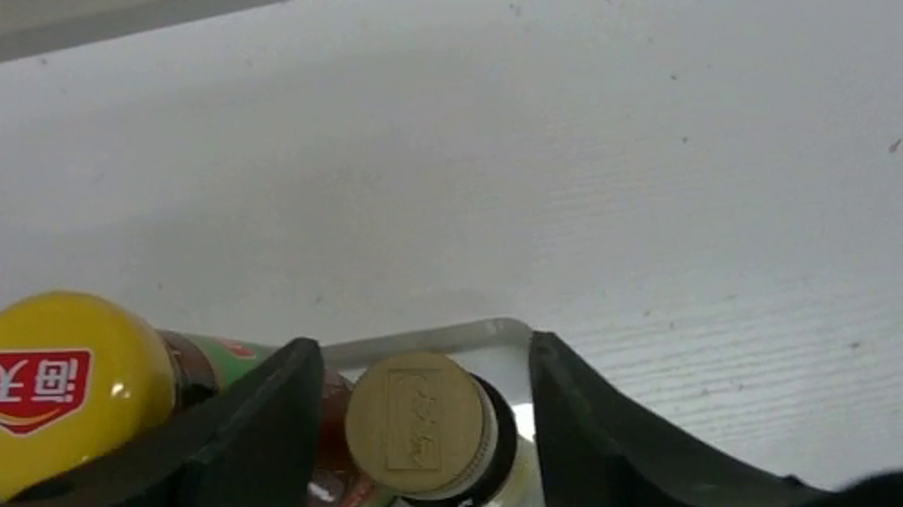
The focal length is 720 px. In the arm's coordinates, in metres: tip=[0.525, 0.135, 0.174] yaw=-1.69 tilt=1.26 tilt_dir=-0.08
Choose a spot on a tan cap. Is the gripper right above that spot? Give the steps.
Tan cap: pixel (418, 426)
Spot straight below the gripper: (490, 443)
Gap right in the image ≈ 0.003 m
Gap up in the image ≈ -0.019 m (measured parallel to the ground, though from here the point appears above the landing spot)
Image right, in the arm's axes = (cos(yaw), sin(yaw)) = (cos(-1.69), sin(-1.69)) = (-0.119, -0.993)
Image up, in the arm's axes = (-sin(yaw), cos(yaw)) = (0.993, -0.119)
Move = gap right × image right + gap up × image up = 0.003 × (-0.119, -0.993) + (-0.019) × (0.993, -0.119) = (-0.019, -0.001) m
New position = tip + move = (0.525, 0.135) + (-0.019, -0.001) = (0.506, 0.134) m
Distance to move = √((-0.019)² + (-0.001)²) = 0.019 m
Lined up (within 0.02 m)? 0.019 < 0.02, so yes
